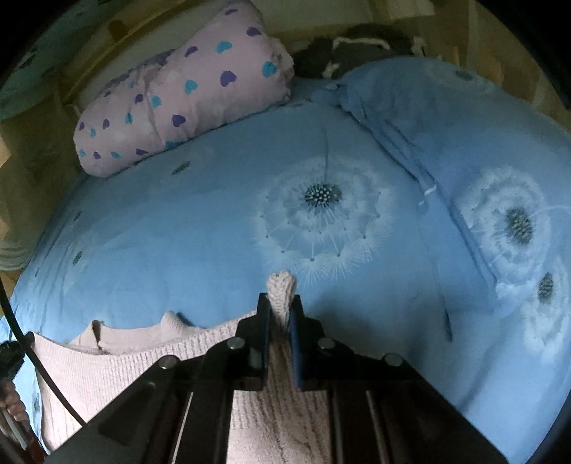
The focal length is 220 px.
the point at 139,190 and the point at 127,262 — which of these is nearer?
the point at 127,262

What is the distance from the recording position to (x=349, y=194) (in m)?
0.238

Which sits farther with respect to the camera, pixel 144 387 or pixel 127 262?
pixel 127 262

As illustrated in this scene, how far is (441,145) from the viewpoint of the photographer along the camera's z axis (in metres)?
0.186

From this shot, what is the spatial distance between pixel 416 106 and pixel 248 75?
375 mm

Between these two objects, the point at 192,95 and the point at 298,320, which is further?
the point at 192,95

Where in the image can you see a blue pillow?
(481, 142)

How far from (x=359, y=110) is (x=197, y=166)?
353 mm

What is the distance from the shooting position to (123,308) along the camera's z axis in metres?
0.235

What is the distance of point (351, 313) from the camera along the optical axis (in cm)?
16.2

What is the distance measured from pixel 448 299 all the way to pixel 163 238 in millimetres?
355

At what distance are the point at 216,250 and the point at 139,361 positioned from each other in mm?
149

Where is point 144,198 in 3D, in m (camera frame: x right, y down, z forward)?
(-0.296, -0.100, 0.421)

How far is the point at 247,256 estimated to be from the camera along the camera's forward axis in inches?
8.98

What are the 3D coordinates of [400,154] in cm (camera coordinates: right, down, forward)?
(16.4, -11.7, 23.7)

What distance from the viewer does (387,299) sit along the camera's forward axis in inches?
6.22

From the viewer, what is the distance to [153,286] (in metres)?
0.242

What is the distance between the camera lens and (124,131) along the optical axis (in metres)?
0.493
